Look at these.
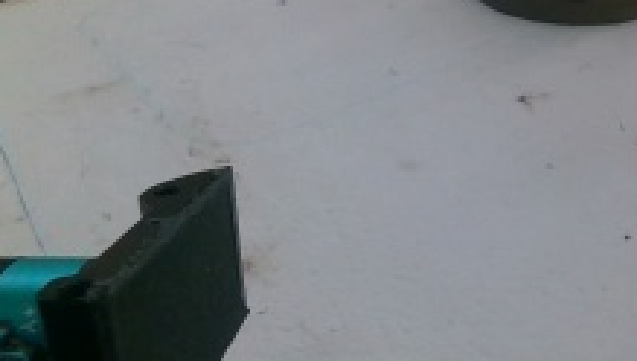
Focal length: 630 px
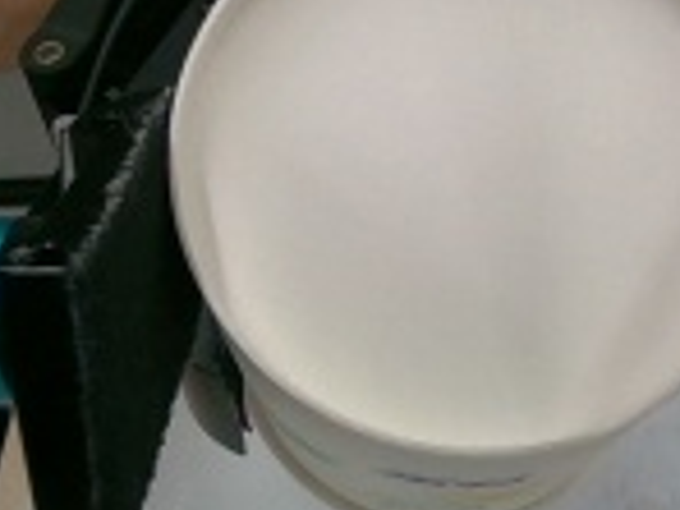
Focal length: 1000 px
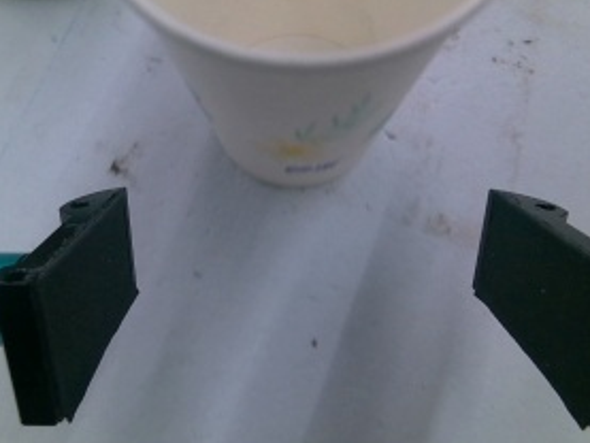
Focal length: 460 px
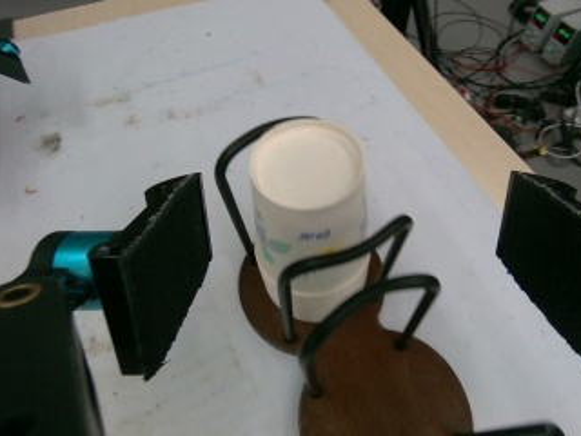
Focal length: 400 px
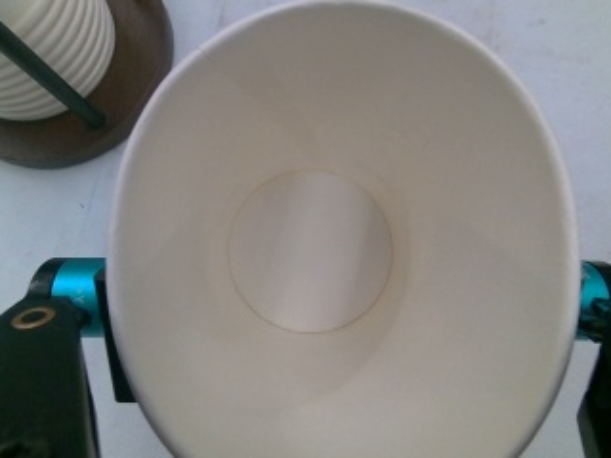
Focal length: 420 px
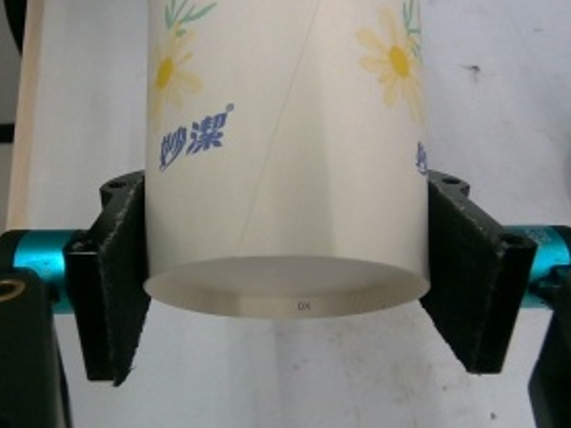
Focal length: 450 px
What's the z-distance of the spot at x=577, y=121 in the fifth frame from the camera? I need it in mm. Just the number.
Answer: 176
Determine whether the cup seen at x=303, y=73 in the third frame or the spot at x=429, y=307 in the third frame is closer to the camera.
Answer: cup seen at x=303, y=73 in the third frame
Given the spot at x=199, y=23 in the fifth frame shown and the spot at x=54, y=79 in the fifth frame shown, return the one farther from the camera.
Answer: spot at x=199, y=23 in the fifth frame shown
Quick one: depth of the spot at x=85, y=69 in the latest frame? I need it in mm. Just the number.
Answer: 262
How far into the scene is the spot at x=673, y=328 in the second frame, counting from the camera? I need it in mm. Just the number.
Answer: 84
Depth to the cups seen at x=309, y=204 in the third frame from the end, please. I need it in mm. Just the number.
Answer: 169
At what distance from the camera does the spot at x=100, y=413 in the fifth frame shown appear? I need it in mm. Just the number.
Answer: 155
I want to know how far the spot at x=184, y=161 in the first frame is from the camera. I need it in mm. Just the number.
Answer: 232
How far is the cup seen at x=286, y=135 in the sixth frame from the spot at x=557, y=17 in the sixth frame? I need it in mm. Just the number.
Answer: 320
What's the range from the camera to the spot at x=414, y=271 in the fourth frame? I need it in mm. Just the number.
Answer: 297
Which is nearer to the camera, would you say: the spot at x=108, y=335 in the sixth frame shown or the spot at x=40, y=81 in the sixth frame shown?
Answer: spot at x=108, y=335 in the sixth frame shown
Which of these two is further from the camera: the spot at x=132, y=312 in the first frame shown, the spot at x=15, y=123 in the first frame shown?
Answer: spot at x=15, y=123 in the first frame shown
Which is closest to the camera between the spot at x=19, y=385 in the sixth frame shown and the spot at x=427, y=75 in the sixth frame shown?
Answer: spot at x=19, y=385 in the sixth frame shown
